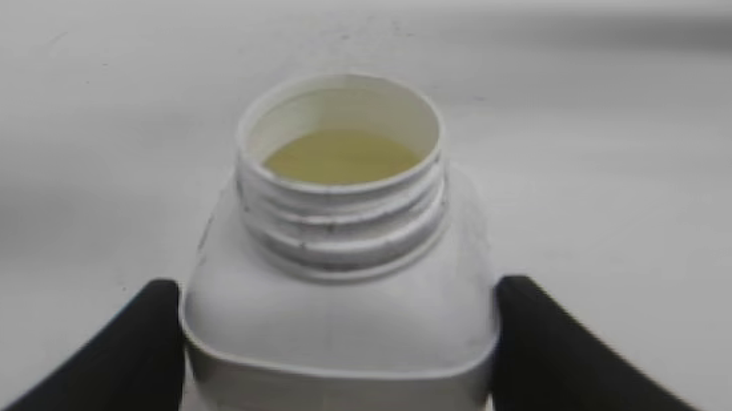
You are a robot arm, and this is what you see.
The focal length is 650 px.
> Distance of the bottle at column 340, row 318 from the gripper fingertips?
Looks like 0.7 in.
